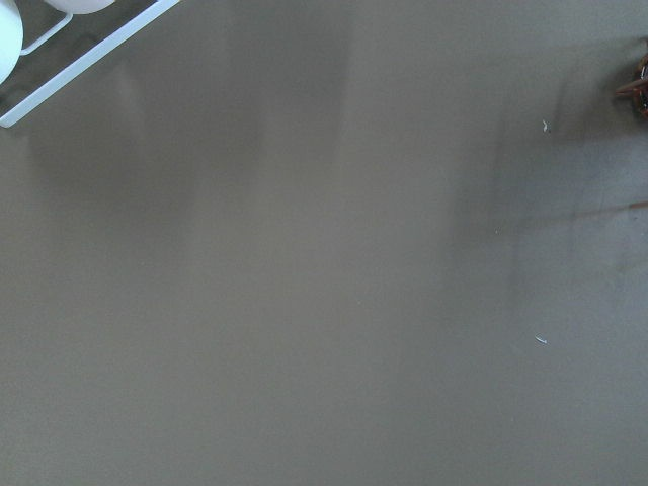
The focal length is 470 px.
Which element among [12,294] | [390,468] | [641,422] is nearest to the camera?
[12,294]

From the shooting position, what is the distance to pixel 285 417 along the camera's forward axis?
1.107 ft

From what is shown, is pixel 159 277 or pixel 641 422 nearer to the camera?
pixel 159 277

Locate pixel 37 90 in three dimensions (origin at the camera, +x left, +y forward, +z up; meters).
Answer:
(0.188, 0.308, 0.102)

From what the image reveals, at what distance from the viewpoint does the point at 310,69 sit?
33.9cm

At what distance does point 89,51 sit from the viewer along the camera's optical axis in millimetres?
312

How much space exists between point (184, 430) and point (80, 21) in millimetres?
290

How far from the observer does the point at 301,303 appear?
33.9cm

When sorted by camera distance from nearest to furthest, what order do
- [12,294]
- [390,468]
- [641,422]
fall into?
1. [12,294]
2. [390,468]
3. [641,422]

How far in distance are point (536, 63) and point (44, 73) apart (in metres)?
0.354

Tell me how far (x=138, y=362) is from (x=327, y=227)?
6.38 inches

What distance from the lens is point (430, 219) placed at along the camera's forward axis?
350 mm

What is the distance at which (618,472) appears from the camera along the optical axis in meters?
0.368

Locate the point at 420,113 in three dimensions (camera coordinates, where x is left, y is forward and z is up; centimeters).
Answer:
(-7.1, 34.8, 9.8)

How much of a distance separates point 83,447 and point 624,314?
1.350ft

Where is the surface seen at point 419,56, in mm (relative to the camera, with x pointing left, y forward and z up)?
(-70, 348, 140)

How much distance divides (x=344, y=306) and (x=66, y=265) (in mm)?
194

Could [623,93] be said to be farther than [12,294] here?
Yes

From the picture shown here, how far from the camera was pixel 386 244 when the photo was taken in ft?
1.134

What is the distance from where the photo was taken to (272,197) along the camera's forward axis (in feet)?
1.102

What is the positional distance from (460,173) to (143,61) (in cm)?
24.0

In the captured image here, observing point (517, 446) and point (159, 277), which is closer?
point (159, 277)

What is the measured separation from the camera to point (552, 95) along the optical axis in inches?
14.18
